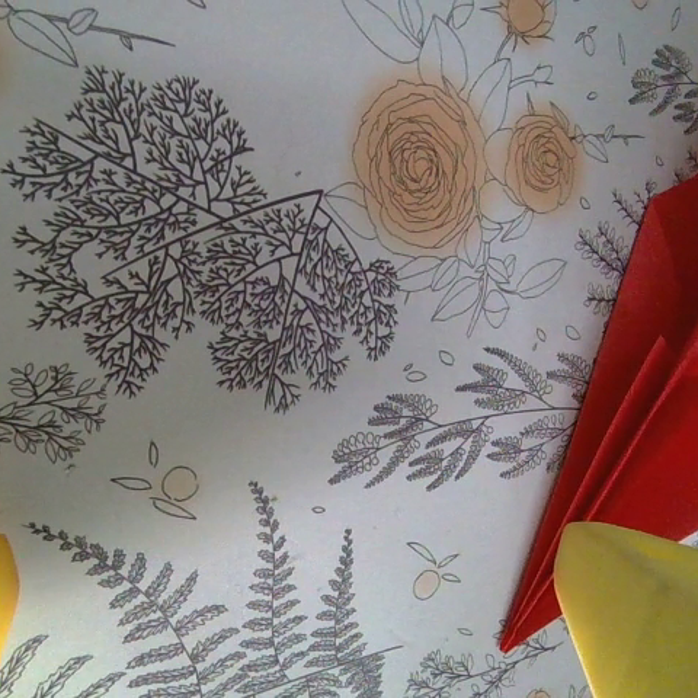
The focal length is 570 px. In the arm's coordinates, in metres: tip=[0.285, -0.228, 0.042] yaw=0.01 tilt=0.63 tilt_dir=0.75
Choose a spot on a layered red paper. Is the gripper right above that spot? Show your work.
Layered red paper: at (649, 466)
Going straight down, the gripper lands at: (223, 511)
Error right in the image ≈ 0.132 m
Error up in the image ≈ -0.006 m (measured in the arm's xy plane; from this camera angle, the point appears above the landing spot)
Image right, in the arm's axes = (cos(yaw), sin(yaw)) = (cos(0.01), sin(0.01)) = (1.000, 0.010)
Image up, in the arm's axes = (-sin(yaw), cos(yaw)) = (-0.010, 1.000)
Move = error right × image right + error up × image up = 0.132 × (1.000, 0.010) + (-0.006) × (-0.010, 1.000) = (0.132, -0.005) m
Target = tip + move = (0.285, -0.228) + (0.132, -0.005) = (0.417, -0.233) m
Length of the move = √(0.132² + (-0.005)²) = 0.132 m
Lined up (within 0.02 m)? 0.132 ≥ 0.02, so no
